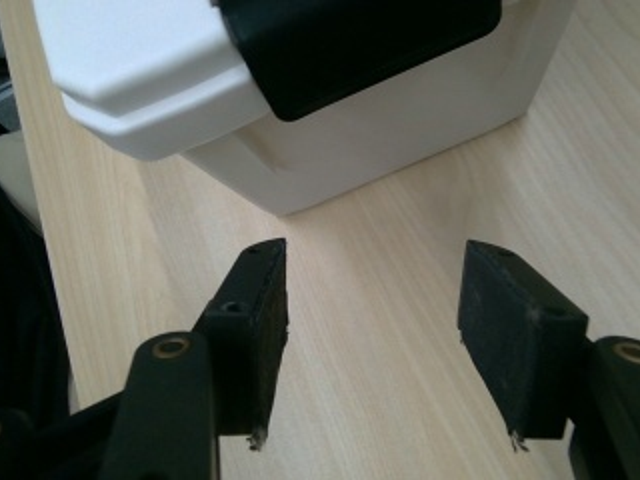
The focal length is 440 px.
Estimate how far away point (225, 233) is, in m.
0.257
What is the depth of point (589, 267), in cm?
20.9
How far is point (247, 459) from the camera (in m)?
0.225
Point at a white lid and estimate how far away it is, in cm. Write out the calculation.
Location: (147, 67)
Endpoints: (53, 79), (251, 79)
Size in pixels = 251 - 53 = 198 px
Physical size ≈ 5.3 cm
Depth = focal length * physical size / size in pixels = 440 * 5.3 / 198 = 11.8 cm
